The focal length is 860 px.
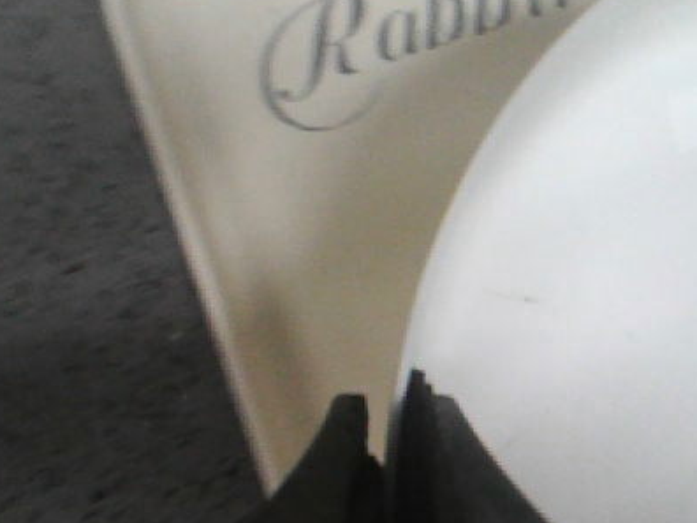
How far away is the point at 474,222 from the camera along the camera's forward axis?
16.4 centimetres

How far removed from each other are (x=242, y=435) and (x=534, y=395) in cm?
6.5

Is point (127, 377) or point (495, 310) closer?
point (495, 310)

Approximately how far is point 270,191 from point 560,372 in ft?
0.252

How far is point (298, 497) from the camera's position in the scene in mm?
92

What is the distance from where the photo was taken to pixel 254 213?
0.198m

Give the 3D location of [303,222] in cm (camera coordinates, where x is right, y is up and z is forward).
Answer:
(-1.0, 0.9, 20.0)

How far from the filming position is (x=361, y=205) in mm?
203

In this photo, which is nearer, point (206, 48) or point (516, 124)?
point (516, 124)

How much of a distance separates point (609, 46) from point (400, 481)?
0.094m

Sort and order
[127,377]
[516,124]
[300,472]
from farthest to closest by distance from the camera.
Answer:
[127,377] → [516,124] → [300,472]

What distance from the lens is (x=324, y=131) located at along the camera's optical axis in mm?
204

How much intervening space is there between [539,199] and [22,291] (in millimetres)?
111

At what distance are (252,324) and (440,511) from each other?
0.360ft

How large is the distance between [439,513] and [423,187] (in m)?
0.126

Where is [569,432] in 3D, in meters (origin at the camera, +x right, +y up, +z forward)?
(0.046, -0.035, 0.176)

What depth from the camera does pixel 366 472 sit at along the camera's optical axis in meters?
0.107

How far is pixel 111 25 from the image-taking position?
0.202 metres

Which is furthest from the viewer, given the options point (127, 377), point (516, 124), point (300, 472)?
point (127, 377)

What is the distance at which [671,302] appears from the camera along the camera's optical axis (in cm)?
17.8

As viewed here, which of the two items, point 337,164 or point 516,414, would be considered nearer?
point 516,414

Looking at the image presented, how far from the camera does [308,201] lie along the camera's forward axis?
20.1 centimetres

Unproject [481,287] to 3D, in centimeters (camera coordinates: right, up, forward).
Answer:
(2.6, -0.5, 16.7)
